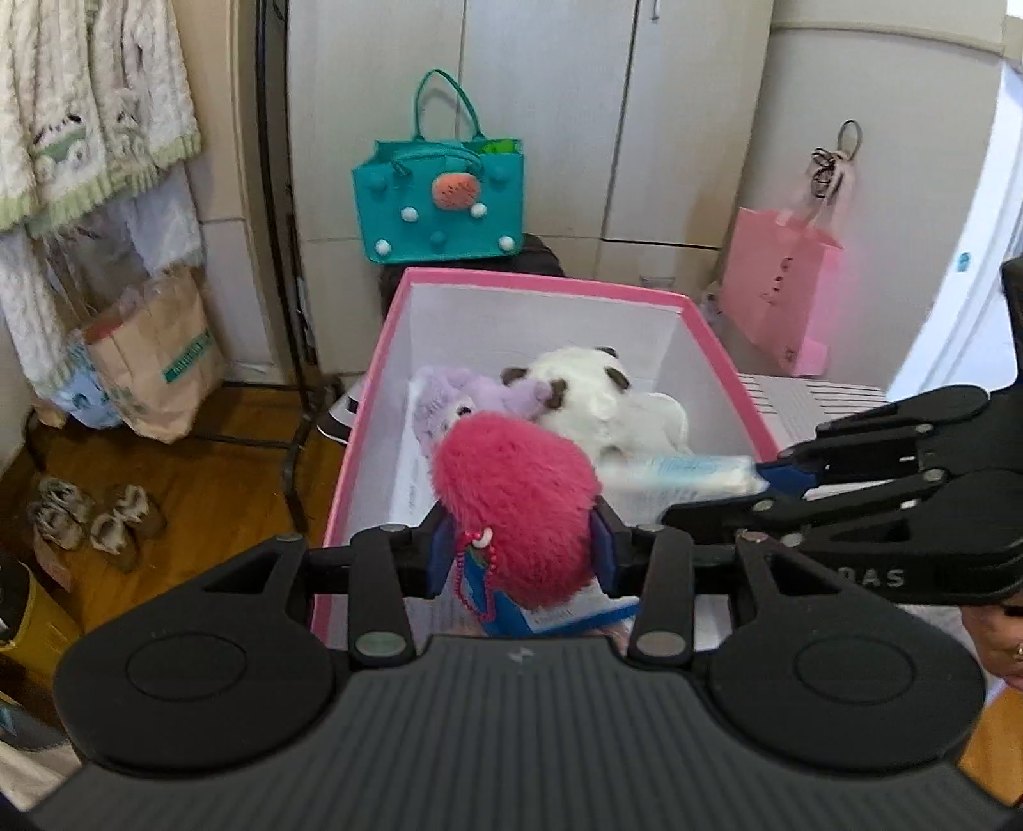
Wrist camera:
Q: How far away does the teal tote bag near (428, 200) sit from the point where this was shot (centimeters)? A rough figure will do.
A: It's 77 cm away.
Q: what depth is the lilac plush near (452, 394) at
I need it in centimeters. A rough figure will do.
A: Estimated at 30 cm.
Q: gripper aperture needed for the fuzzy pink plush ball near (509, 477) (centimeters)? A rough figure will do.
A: Somewhere near 4 cm.
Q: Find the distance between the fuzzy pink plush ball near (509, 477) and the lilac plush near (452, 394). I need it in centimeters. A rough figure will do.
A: About 17 cm, straight-line.
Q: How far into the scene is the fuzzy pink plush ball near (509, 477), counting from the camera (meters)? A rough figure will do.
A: 0.14 m.
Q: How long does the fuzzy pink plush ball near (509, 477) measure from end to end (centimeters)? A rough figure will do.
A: I'd say 6 cm.
